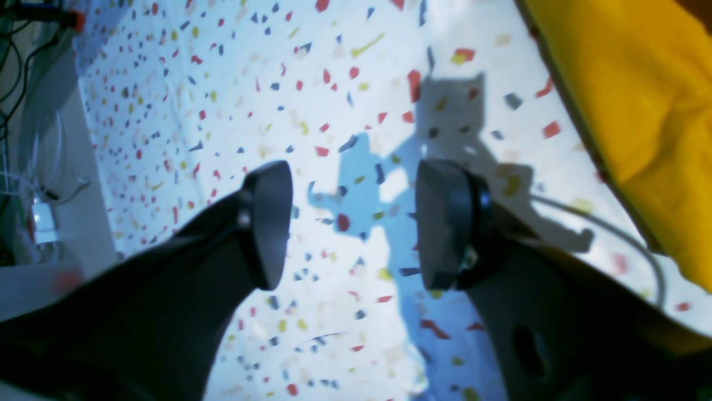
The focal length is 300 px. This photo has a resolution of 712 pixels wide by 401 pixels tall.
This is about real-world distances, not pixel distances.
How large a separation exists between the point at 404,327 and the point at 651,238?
15.2cm

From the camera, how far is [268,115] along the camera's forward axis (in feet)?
0.89

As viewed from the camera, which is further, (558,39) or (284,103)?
(284,103)

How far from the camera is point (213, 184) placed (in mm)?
320

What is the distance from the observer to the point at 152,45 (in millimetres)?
355

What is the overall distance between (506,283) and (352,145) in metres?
0.17

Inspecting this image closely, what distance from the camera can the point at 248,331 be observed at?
310 millimetres

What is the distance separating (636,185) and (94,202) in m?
0.65

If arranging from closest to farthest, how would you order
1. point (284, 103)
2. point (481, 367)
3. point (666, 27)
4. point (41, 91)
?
point (666, 27)
point (481, 367)
point (284, 103)
point (41, 91)

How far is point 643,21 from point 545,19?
0.133 feet

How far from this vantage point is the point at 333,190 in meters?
0.24

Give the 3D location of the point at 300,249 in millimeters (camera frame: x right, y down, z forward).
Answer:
(-54, 40, 266)

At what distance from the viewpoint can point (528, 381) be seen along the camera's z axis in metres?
0.07

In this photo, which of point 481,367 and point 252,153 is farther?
point 252,153

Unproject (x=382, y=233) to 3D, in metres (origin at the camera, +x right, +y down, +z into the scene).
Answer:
(0.016, 0.022, 0.223)

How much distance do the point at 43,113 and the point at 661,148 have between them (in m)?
0.86

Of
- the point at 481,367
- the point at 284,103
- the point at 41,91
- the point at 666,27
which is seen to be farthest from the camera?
the point at 41,91

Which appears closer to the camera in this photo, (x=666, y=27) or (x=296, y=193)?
(x=666, y=27)

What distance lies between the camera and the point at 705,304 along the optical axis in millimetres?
138

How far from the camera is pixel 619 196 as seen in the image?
152 millimetres

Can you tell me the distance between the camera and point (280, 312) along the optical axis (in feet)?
0.94

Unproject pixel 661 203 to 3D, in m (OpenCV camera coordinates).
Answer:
(0.134, 0.000, 0.133)

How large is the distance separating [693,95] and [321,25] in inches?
8.83
